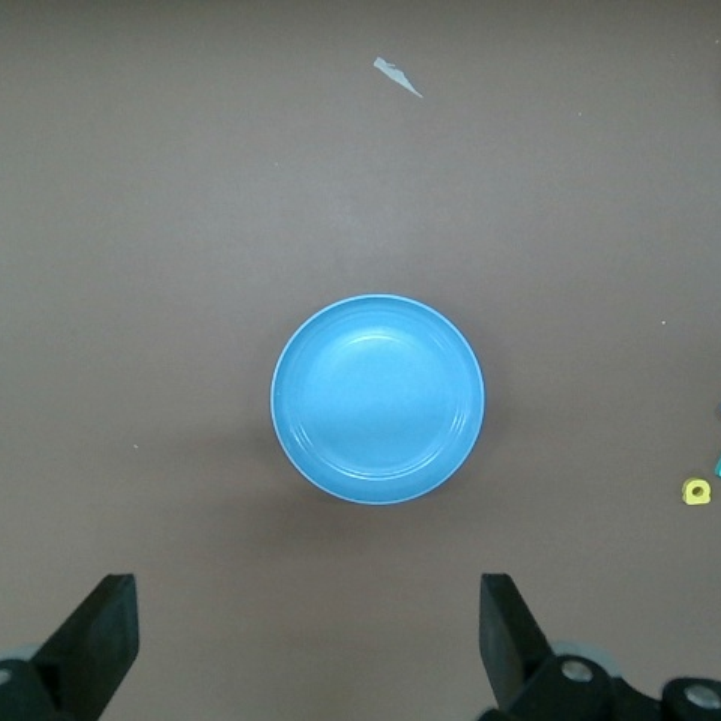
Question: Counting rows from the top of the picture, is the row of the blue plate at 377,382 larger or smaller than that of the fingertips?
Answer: Smaller

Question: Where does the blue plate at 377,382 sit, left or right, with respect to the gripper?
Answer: Right

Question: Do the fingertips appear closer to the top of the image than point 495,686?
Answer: Yes

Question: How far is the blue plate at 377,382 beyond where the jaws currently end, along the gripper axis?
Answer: 39.8 cm

